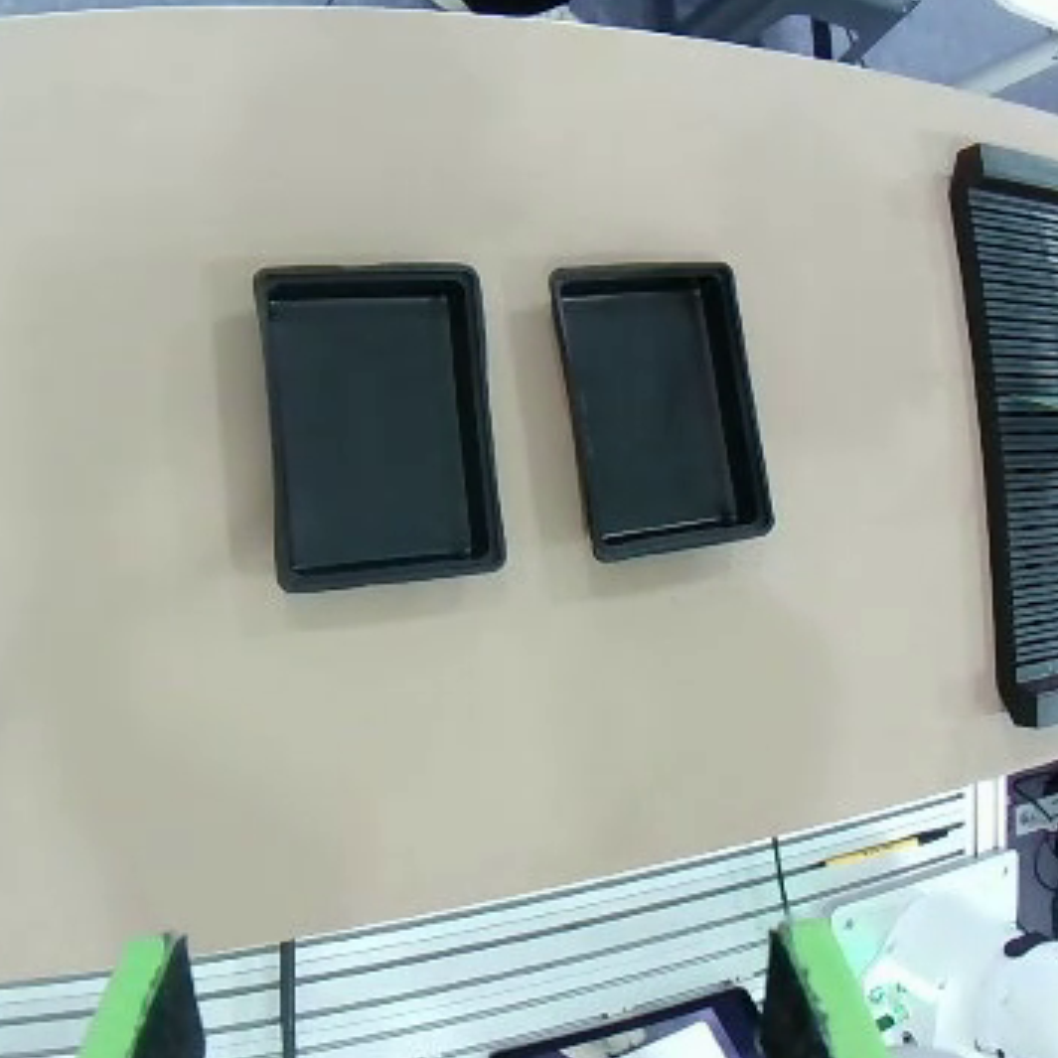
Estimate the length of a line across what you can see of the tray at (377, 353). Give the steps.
Actual size ≈ 19.0 cm
Opposite edges: (368, 270), (392, 582)
Apparent size = √((392 − 368)² + (582 − 270)²) = 313 px
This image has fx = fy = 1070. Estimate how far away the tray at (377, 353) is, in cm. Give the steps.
Depth = focal length × actual size / apparent size = 1070 × 19.0 / 313 = 65.0 cm
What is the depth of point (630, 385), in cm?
70.3
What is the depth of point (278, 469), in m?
0.603
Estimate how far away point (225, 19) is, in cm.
60.1
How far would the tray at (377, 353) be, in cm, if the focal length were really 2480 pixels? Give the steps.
Depth = focal length × actual size / apparent size = 2480 × 19.0 / 313 = 150.5 cm
